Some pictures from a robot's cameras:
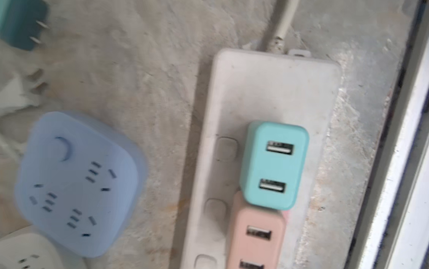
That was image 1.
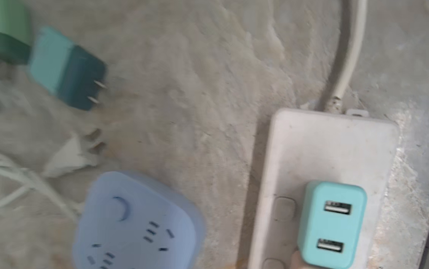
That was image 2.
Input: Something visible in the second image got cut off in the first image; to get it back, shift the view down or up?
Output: up
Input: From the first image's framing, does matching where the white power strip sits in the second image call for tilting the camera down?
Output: no
